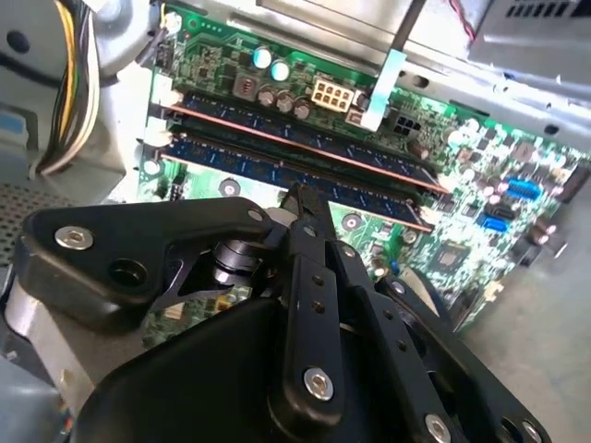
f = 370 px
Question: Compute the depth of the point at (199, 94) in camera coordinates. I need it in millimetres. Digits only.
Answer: 177

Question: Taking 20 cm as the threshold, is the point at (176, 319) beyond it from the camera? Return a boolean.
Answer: true

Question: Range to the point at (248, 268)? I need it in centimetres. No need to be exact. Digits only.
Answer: 11

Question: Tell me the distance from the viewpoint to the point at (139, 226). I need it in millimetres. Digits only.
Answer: 80

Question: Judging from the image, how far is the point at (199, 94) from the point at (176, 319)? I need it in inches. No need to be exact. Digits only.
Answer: 6

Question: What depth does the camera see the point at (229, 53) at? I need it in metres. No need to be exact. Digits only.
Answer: 0.17

